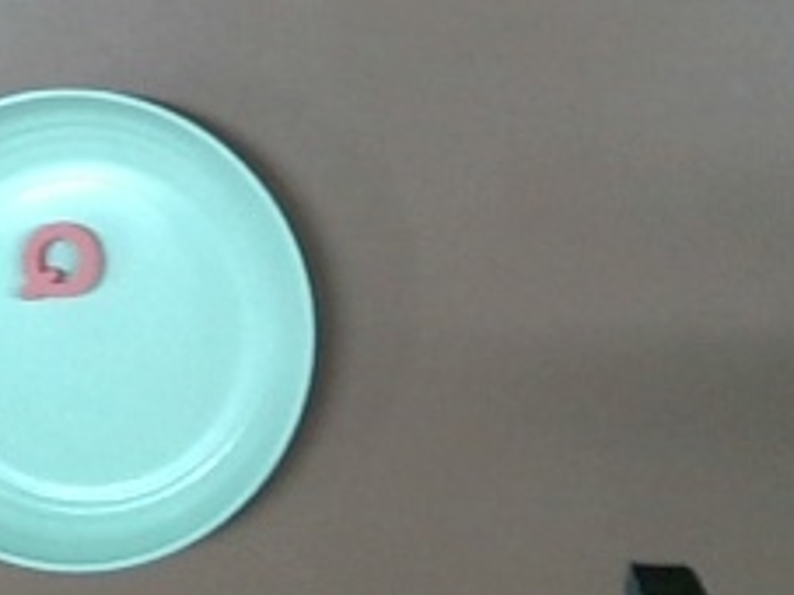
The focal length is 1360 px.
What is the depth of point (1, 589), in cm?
58.5
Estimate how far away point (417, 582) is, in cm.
57.7
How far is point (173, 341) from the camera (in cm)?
57.3
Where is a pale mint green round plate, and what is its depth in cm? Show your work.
Position in the image: (71, 281)
Edge pixels: (73, 92), (73, 568)
Size in pixels = 568 - 92 = 476 px
Physical size ≈ 19.7 cm
Distance = focal length × physical size / size in pixels = 1360 × 19.7 / 476 = 56.3 cm
